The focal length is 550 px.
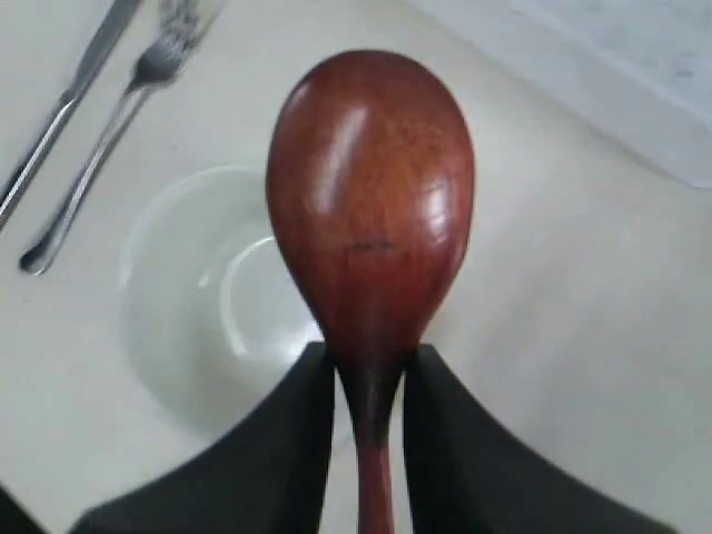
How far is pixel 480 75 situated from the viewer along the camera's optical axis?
0.265 m

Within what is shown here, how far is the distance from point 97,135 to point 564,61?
0.832 feet

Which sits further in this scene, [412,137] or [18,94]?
[18,94]

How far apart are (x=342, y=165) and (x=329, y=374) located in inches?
1.52

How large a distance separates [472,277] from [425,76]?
0.167 metres

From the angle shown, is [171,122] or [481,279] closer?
[481,279]

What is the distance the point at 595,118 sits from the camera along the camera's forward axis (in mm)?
244

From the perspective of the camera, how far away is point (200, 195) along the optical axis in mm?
251

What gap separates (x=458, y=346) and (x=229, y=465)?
20.6 centimetres

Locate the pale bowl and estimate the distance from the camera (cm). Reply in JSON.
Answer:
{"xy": [211, 289], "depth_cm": 28.4}

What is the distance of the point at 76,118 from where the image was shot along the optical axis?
32.2cm

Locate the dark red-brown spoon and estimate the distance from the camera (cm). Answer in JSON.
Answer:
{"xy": [371, 200], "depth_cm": 10.1}

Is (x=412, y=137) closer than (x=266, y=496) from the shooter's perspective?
No

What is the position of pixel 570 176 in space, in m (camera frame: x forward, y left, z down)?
(0.253, -0.098, -0.032)

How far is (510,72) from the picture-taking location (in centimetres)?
26.2

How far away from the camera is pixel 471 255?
0.861 feet

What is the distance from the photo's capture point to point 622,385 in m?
0.245

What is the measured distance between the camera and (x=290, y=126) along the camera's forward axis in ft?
0.355

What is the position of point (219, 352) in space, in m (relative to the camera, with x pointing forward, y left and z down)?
(0.282, 0.069, 0.055)
